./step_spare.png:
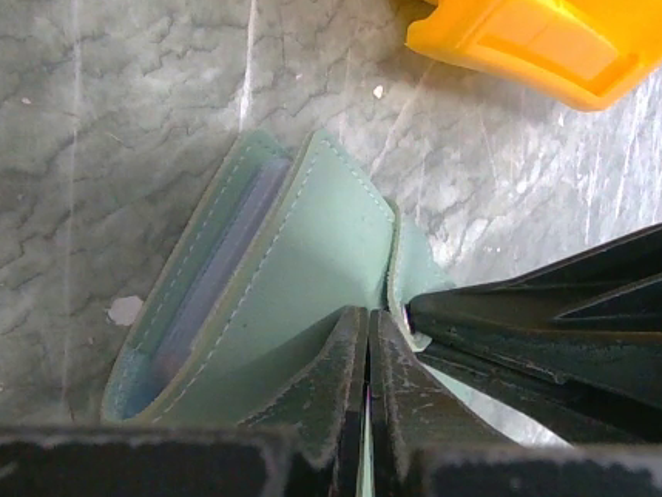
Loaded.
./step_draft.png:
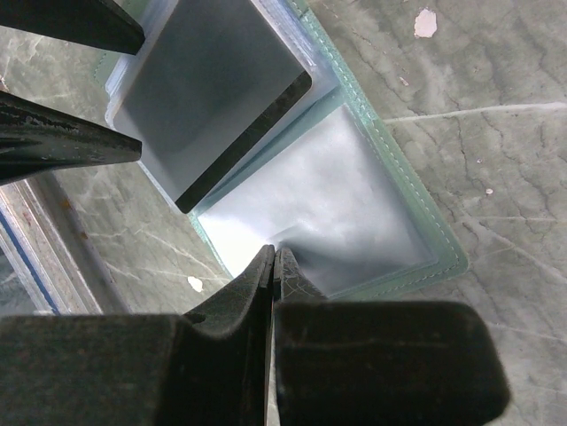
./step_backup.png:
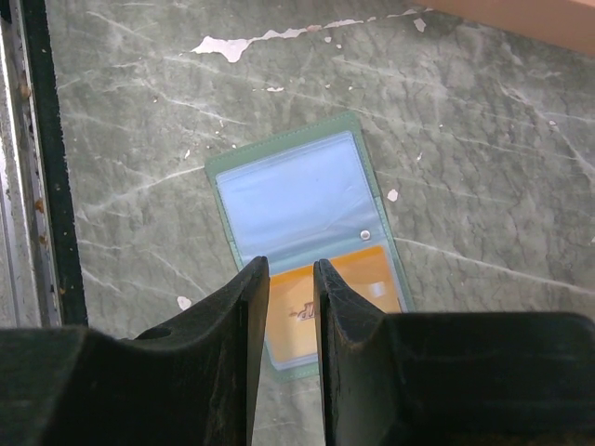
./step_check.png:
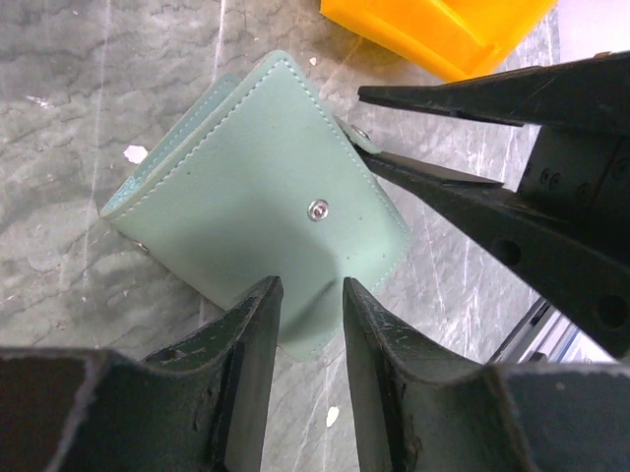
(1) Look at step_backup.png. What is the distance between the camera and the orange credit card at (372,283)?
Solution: ~22.6 centimeters.
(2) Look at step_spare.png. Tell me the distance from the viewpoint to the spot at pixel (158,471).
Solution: ~3.5 centimeters.
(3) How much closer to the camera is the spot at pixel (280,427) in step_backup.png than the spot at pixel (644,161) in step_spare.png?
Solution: 12.6 centimeters.
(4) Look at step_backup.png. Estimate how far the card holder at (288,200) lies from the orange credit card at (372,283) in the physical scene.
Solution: ~7.5 centimeters.
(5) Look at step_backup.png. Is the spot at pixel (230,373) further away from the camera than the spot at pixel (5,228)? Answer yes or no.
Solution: No.
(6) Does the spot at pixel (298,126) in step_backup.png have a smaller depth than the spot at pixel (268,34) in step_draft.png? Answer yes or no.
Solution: No.
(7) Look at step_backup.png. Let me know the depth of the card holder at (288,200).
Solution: ~23.8 centimeters.
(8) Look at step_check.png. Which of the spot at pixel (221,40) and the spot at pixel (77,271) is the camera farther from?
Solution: The spot at pixel (221,40).
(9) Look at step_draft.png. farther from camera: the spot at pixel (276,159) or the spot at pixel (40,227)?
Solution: The spot at pixel (40,227).
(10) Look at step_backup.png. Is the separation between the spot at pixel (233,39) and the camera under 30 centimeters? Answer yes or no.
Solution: Yes.
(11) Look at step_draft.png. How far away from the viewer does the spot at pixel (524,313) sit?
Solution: ~11.8 centimeters.
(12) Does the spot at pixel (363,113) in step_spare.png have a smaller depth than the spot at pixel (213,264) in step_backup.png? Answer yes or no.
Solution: Yes.
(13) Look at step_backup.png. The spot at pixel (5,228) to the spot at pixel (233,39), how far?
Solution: ~21.2 centimeters.
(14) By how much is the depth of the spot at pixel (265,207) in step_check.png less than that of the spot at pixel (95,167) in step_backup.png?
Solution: 12.3 centimeters.
